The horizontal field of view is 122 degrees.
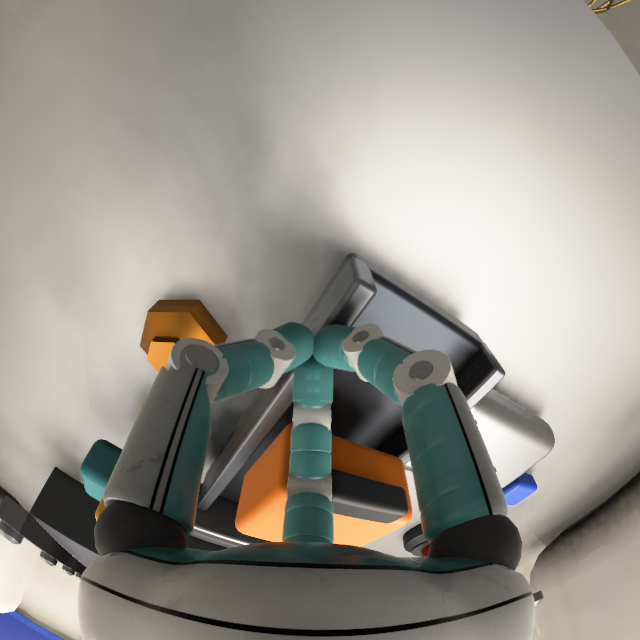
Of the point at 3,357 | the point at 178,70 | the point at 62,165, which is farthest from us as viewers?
the point at 3,357

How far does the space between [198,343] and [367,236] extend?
12.5 cm

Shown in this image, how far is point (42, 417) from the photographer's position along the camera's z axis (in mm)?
295

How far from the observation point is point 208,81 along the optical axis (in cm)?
12.7

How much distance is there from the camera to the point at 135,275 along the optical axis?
0.188 meters

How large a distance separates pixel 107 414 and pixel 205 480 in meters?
0.137

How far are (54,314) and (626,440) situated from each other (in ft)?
2.826

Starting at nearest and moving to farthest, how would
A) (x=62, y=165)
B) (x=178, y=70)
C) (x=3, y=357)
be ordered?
(x=178, y=70)
(x=62, y=165)
(x=3, y=357)

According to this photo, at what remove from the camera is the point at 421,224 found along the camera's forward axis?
0.555 ft

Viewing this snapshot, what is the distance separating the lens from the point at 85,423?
0.935ft

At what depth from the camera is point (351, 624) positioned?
0.017m

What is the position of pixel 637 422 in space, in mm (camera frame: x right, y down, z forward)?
(558, 180, 292)

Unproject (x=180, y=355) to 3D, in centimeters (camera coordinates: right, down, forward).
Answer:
(-3.8, 1.0, 7.5)

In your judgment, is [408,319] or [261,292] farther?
[261,292]

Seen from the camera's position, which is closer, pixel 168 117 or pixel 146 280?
pixel 168 117

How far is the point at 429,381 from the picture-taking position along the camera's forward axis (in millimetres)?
76

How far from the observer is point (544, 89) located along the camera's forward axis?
115mm

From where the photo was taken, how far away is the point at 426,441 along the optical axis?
0.201 feet

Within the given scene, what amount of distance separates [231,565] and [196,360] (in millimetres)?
60

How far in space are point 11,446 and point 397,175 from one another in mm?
883

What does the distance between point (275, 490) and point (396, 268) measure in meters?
0.145

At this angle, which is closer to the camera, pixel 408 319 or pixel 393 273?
pixel 408 319

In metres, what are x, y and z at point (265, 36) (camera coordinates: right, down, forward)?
(-0.031, -0.160, 0.114)
